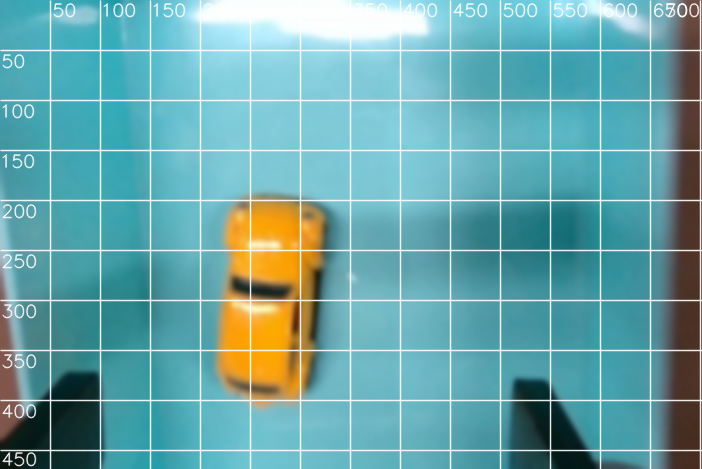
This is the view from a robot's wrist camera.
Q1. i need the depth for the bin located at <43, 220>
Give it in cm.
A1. 28.1 centimeters

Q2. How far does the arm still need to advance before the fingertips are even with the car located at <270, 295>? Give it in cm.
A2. 15.7 centimeters

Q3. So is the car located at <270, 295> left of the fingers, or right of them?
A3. left

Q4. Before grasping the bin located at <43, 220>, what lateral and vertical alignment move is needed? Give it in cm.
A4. left: 11.5 centimeters / up: 2.5 centimeters

